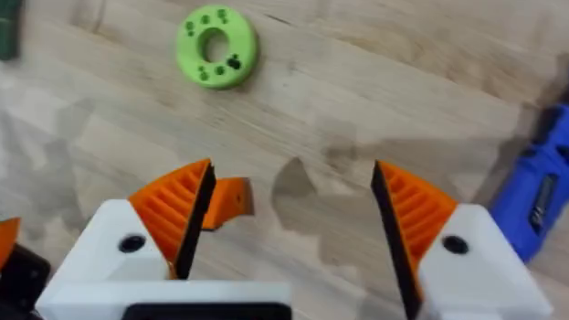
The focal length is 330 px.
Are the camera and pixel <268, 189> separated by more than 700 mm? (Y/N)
N
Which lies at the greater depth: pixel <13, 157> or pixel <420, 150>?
Pixel <13, 157>, it's more distant.
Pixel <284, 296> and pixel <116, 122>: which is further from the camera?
That's pixel <116, 122>.
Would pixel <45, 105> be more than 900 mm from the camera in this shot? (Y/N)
N
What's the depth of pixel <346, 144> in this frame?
Around 349 mm.
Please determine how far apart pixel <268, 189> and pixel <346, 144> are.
About 97 mm.
